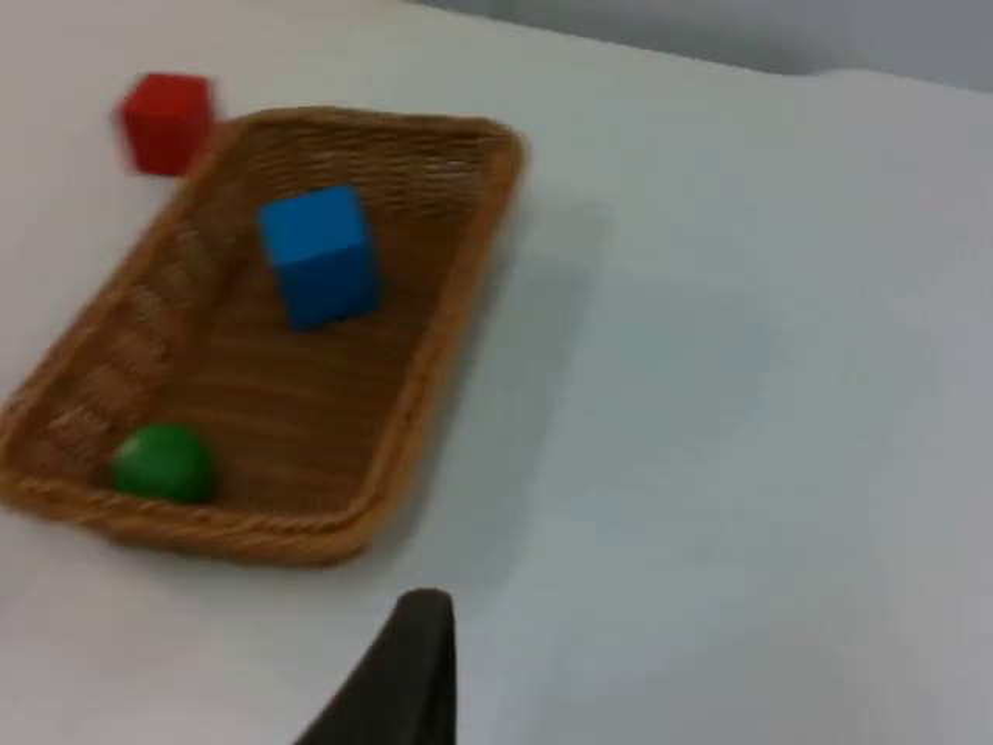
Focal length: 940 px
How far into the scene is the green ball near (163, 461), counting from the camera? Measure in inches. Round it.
approx. 17 inches
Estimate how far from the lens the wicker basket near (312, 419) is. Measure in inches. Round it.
approx. 19 inches
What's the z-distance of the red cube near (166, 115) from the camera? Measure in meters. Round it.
approx. 0.60 meters
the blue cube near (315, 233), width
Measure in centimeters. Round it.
approx. 5 centimeters
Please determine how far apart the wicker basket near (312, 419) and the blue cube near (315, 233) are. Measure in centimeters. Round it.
approx. 10 centimeters
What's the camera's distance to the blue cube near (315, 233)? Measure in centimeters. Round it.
approx. 50 centimeters
